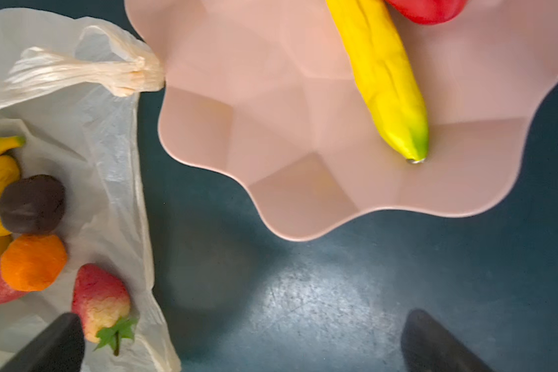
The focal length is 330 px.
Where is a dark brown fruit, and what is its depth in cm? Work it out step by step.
Pixel: (31, 203)
Opposite edges: (30, 176), (33, 234)
Size in the image = √((33 − 30)² + (234 − 176)²) = 58 px
Real size ≈ 5.6 cm
Depth = focal length × real size ÷ size in the image = 330 × 5.6 ÷ 58 = 31.9 cm
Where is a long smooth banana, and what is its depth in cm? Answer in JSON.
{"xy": [358, 8], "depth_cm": 20.2}
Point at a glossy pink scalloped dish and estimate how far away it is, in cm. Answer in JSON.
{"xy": [291, 141], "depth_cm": 22.8}
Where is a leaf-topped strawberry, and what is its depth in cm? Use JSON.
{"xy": [100, 298], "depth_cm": 31.3}
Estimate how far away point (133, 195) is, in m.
0.315
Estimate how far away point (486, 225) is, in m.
0.211
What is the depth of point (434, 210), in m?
0.165
